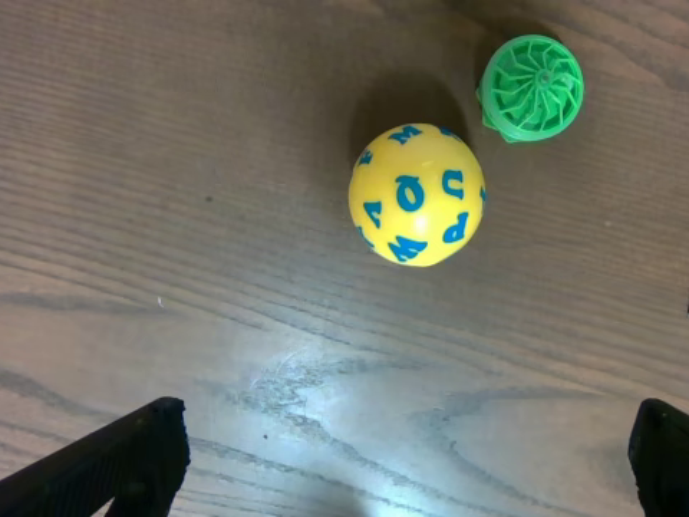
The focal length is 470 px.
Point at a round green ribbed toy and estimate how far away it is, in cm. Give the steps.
Location: (531, 86)
Opposite edges: (479, 99), (581, 76)
Size in pixels = √((581 − 479)² + (99 − 76)²) = 105 px
Real size ≈ 5.2 cm
Distance from the camera = focal length × real size ÷ size in pixels = 470 × 5.2 ÷ 105 = 23.3 cm
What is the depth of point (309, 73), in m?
0.248
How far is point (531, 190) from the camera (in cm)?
26.1
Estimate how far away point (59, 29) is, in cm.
23.8
